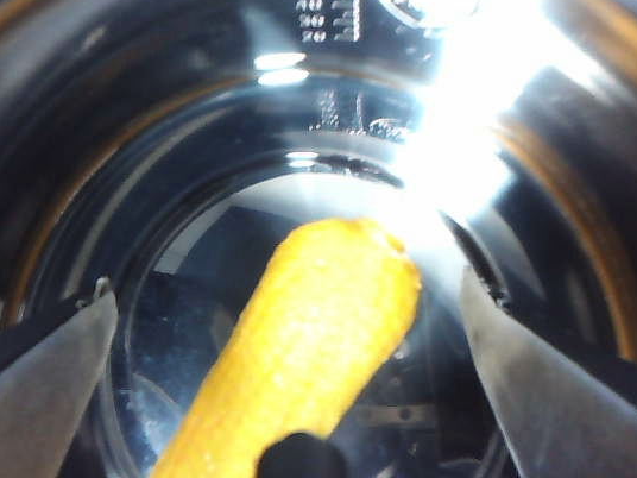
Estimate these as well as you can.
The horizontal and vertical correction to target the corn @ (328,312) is 0.9 centimeters to the right and 0.2 centimeters down.
